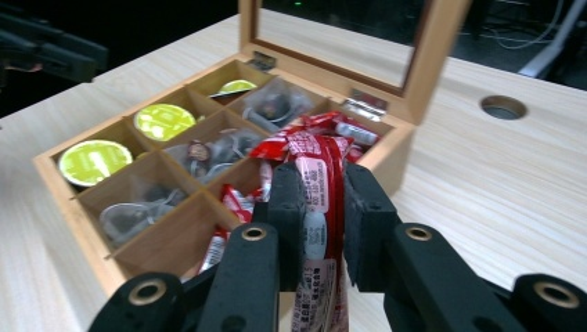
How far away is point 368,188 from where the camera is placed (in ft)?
0.268

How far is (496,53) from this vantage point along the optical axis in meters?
1.603

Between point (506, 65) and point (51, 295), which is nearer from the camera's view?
point (51, 295)

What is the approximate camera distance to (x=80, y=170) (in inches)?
9.79

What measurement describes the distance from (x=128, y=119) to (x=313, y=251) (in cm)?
26.6

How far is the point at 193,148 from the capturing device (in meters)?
0.247

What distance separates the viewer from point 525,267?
0.736ft

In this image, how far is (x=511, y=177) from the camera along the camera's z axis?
0.928ft

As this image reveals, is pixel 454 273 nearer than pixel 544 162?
Yes

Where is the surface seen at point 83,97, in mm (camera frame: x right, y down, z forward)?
(-330, -108, 471)

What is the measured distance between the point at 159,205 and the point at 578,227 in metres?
0.337

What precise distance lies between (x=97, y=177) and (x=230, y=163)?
11.1 cm

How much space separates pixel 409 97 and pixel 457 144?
0.126 m

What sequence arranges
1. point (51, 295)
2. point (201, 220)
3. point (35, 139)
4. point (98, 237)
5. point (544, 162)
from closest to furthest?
point (98, 237), point (201, 220), point (51, 295), point (544, 162), point (35, 139)

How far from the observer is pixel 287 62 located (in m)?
0.311

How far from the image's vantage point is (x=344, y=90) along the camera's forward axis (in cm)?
27.2

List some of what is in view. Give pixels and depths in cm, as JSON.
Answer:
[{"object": "red sachet", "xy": [319, 181], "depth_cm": 8.5}]

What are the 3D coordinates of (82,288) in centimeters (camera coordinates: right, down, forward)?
(-17.6, 10.3, 24.9)
